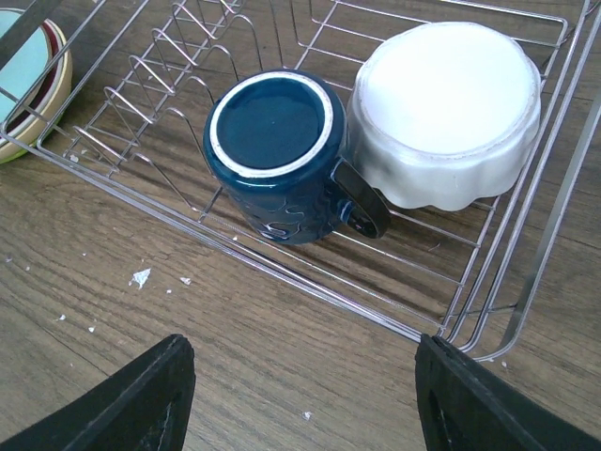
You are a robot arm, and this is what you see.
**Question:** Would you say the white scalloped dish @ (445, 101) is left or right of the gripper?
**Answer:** Right.

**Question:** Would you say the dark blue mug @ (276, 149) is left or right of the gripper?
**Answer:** Left.

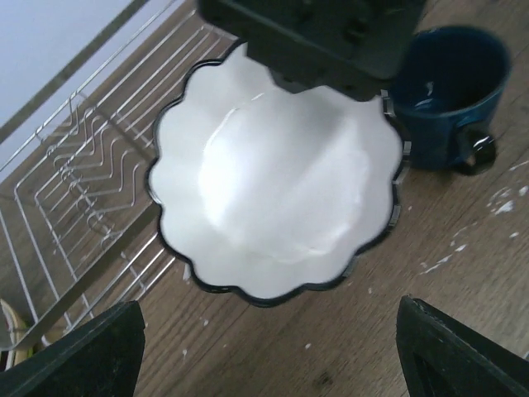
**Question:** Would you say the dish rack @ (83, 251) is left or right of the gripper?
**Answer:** Left.

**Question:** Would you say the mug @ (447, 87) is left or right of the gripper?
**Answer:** Right.

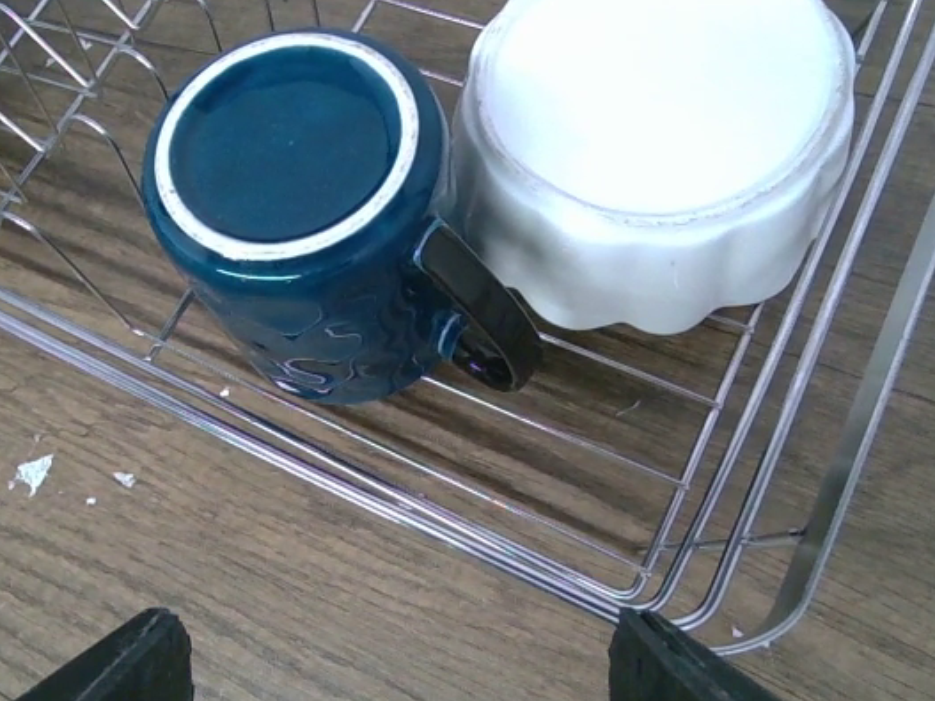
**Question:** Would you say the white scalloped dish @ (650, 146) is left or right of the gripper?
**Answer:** Right.

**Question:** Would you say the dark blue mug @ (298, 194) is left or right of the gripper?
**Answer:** Left.

